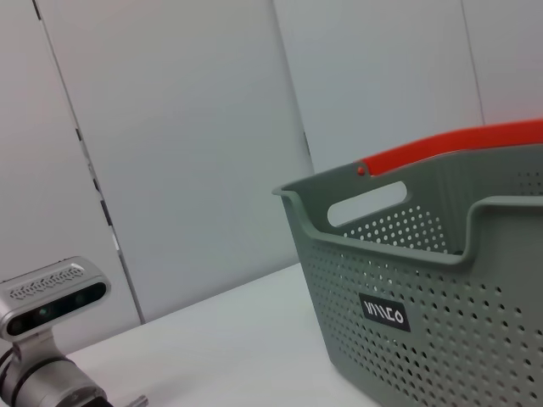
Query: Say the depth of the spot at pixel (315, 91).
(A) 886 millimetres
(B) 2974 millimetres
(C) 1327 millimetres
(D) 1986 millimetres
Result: A
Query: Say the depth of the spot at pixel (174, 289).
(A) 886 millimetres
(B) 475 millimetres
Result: A
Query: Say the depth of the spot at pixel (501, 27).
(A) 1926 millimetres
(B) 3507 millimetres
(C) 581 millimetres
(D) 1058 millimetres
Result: C
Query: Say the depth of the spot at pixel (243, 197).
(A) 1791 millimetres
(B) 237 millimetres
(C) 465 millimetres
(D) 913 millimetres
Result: D
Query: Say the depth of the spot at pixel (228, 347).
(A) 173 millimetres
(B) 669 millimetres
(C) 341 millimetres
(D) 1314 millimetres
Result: B
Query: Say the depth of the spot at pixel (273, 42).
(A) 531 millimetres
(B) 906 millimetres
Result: B
